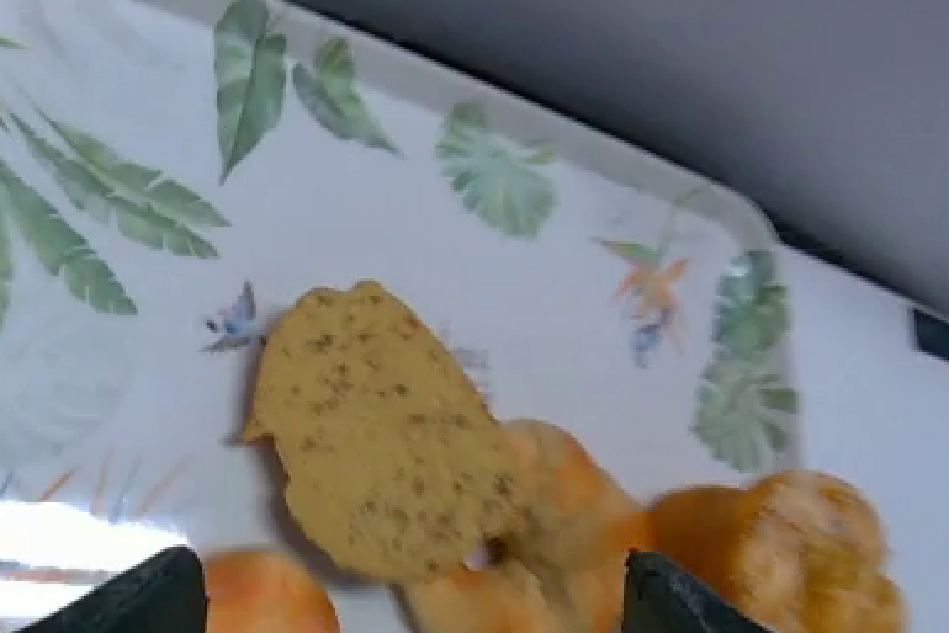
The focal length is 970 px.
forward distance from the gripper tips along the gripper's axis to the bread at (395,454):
4.9 inches
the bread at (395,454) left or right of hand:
left
